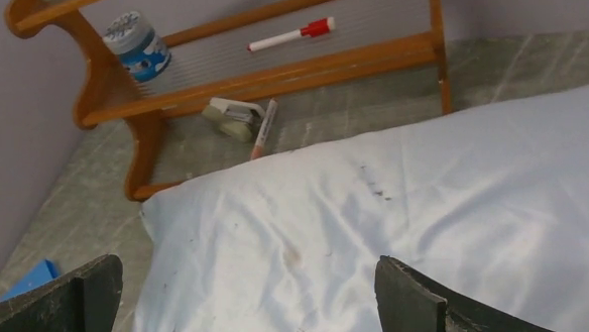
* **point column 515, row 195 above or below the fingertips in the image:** Above.
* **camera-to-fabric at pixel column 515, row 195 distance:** 29.3 cm.
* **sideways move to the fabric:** Right 17.5 cm.
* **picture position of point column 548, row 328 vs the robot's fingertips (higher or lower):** Lower.
